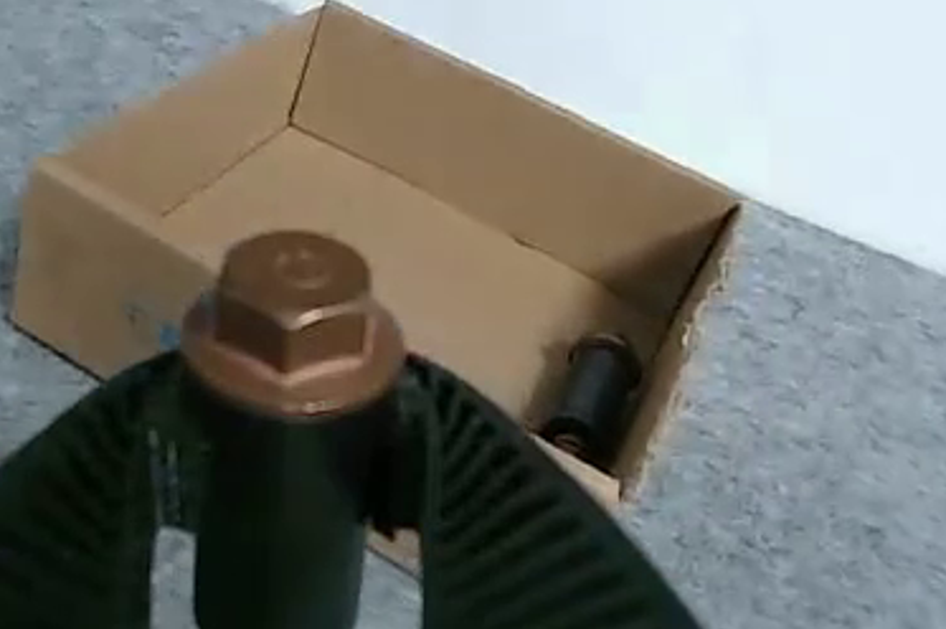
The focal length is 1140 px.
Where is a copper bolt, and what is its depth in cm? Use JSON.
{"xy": [290, 336], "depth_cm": 10.4}
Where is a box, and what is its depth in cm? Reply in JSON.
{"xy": [521, 232], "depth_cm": 38.1}
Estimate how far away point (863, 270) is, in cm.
43.1
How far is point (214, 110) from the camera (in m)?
0.341
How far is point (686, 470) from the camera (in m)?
0.314
